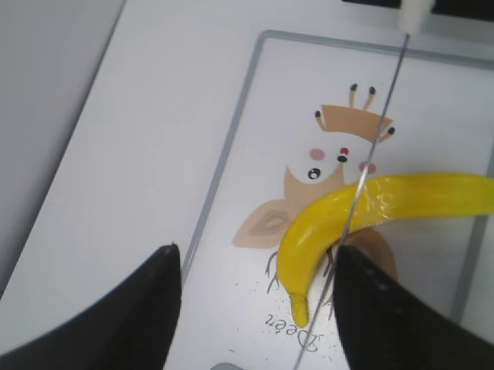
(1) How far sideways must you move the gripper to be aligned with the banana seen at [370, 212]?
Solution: 88 mm right
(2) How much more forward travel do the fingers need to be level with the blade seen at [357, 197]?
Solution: ~161 mm
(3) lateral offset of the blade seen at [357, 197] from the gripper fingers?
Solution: 79 mm right
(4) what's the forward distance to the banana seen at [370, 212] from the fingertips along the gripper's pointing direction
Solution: ~155 mm
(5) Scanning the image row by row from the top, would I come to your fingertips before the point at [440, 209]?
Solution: no
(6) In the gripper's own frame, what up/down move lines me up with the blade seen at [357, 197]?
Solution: 44 mm down
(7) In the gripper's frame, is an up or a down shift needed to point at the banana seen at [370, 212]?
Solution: down
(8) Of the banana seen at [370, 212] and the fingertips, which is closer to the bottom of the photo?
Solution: the fingertips
